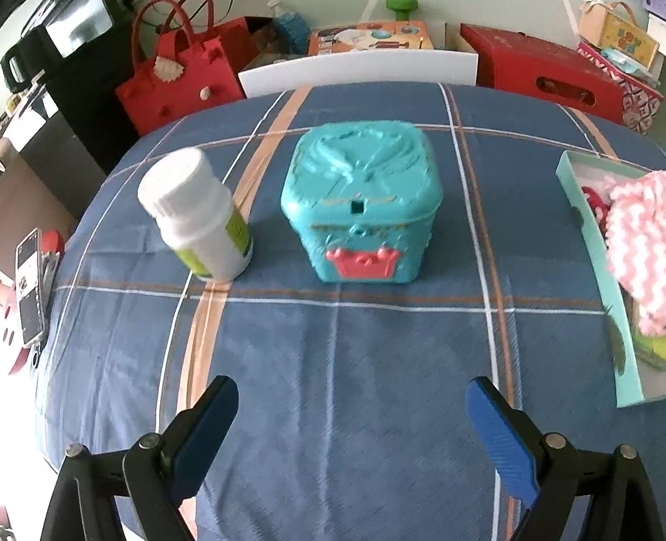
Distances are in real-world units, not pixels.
Let me check the distance from point (453,235) to point (135,323).
Answer: A string stretched from point (453,235) to point (135,323) would measure 28.0 cm.
Quick one: depth of point (135,323)?
Answer: The range from the camera to point (135,323) is 22.4 cm.
Find the real distance, not the image one, between point (464,428) and point (425,68).
Answer: The distance from point (464,428) to point (425,68) is 48.5 cm.
Could you estimate how far point (464,428) is from the camera?
Answer: From the viewpoint of this photo, point (464,428) is 14.0 cm away.
What's the z-distance of point (585,442) from the camera?
Answer: The distance from the camera to point (585,442) is 11.2 cm.
Guess how far point (425,68) is from the lens.
Answer: The z-distance from the camera to point (425,68) is 37.8 cm.
